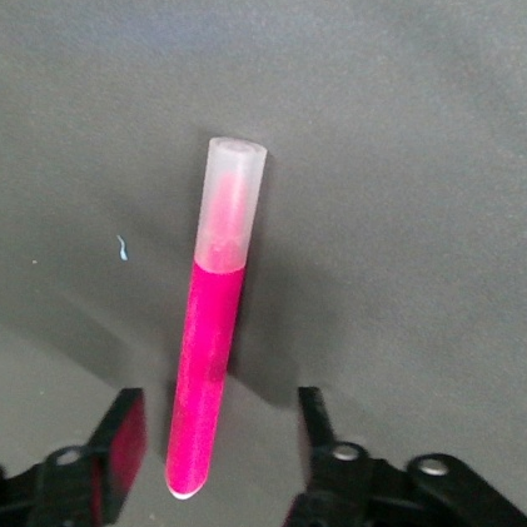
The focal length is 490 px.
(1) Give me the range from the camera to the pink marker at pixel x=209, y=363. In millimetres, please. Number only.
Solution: 153
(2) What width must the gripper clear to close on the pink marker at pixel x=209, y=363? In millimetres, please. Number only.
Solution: 15
